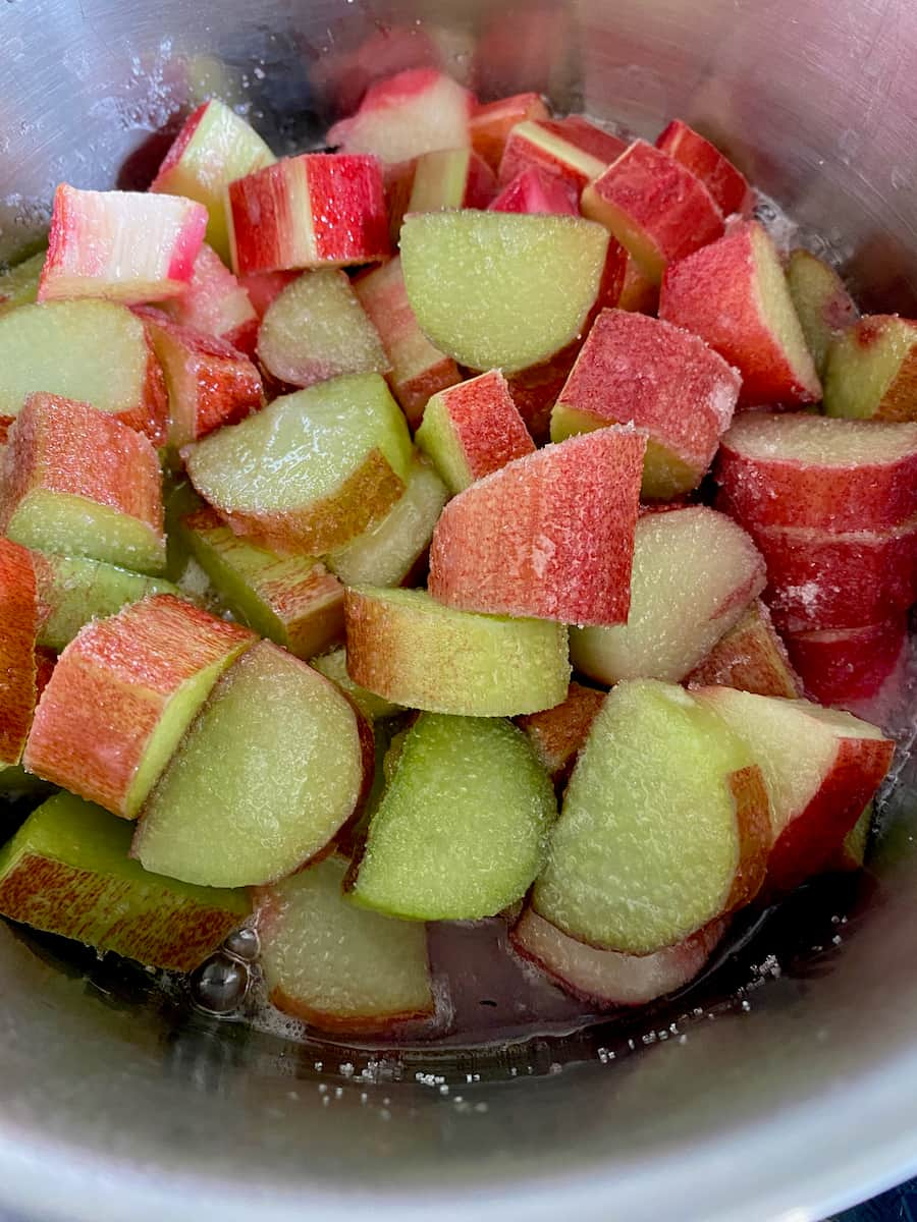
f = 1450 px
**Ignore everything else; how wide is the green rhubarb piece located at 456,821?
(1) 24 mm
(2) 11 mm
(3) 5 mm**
(1) 24 mm

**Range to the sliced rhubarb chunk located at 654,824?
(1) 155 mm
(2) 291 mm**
(1) 155 mm

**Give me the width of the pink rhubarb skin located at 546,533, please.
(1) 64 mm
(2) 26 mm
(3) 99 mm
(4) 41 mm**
(2) 26 mm

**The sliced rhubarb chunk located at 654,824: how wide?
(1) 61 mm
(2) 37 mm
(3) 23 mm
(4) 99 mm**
(3) 23 mm

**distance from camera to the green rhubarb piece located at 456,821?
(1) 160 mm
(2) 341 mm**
(1) 160 mm

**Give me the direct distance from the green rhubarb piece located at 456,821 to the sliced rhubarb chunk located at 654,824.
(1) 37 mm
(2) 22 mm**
(2) 22 mm

